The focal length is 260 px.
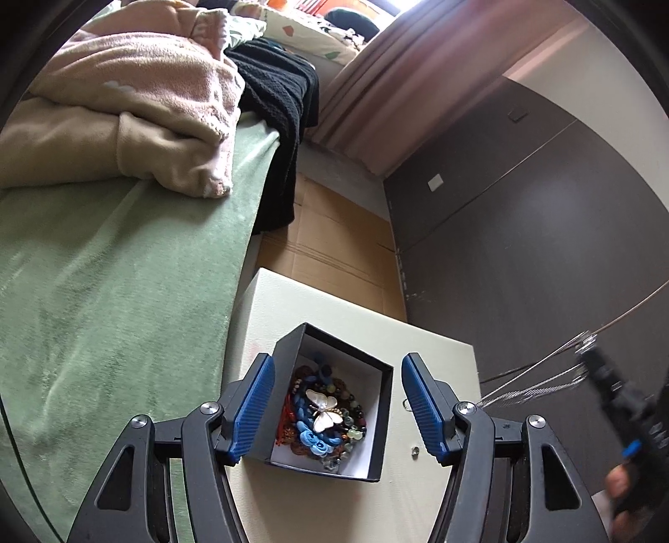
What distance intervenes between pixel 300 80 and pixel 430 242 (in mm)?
867

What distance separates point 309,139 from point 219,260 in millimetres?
1337

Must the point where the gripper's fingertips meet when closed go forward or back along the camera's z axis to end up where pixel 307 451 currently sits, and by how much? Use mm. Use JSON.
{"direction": "forward", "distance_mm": 56}

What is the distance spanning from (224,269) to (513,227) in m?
0.943

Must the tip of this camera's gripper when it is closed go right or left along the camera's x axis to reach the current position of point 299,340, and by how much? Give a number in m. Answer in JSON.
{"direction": "left", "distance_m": 0.027}

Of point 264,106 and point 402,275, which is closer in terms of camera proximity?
point 264,106

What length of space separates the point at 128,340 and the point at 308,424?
0.529 ft

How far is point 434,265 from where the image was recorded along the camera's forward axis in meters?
1.058

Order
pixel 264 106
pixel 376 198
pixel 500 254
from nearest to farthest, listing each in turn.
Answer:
1. pixel 264 106
2. pixel 500 254
3. pixel 376 198

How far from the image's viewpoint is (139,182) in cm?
19.9

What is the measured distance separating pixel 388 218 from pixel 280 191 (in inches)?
36.93

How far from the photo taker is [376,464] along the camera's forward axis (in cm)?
18.0

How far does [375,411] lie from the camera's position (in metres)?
0.217

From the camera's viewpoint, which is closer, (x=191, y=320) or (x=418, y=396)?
(x=418, y=396)

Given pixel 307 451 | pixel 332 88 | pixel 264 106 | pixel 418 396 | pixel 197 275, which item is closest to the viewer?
pixel 418 396

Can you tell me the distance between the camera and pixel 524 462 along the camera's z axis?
0.050 meters

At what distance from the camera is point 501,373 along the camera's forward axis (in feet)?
2.160

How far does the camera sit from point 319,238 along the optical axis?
1015 millimetres

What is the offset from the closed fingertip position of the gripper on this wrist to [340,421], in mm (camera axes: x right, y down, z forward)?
(4, 76, 67)

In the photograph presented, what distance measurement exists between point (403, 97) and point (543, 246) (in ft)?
3.398

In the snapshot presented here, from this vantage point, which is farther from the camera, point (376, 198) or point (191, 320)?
point (376, 198)

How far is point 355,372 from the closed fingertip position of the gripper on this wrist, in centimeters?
11.9

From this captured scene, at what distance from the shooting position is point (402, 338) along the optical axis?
1.147ft

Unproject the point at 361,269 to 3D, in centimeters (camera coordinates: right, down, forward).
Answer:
(10.6, -8.5, 107.5)

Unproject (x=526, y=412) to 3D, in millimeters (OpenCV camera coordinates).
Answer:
(553, 356, 534)

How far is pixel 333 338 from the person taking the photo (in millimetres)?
214

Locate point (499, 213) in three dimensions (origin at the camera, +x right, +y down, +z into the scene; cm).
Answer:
(63.5, -30.0, 82.7)
